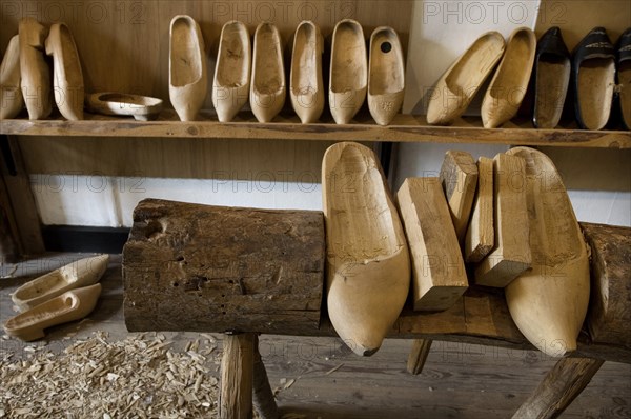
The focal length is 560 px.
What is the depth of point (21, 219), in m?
1.849
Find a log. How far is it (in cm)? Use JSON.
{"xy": [223, 268], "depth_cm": 80.3}
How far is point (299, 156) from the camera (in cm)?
168.1
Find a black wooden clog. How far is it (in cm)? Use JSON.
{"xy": [593, 79], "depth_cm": 145.3}
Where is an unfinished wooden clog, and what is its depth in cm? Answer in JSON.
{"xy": [362, 247], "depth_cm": 88.8}
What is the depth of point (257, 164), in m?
1.711
